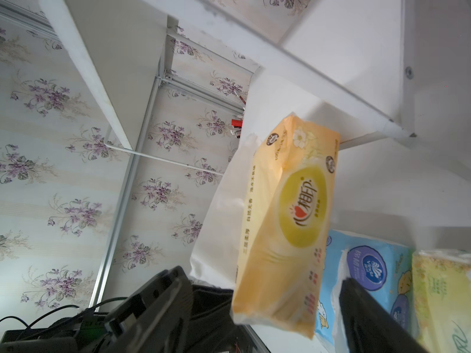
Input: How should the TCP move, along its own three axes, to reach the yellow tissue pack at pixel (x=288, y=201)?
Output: Right: 0.015 metres, up: 0.023 metres and forward: 0.035 metres.
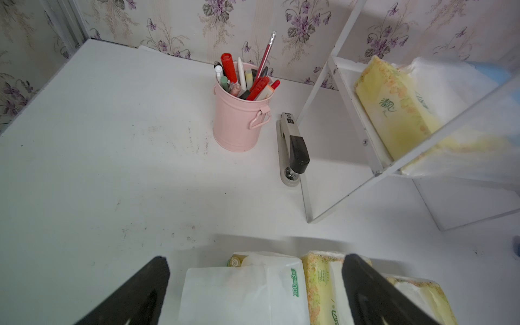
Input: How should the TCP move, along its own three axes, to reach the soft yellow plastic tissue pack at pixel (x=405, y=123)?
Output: Right: 0.136 metres, up: 0.041 metres and forward: 0.101 metres.
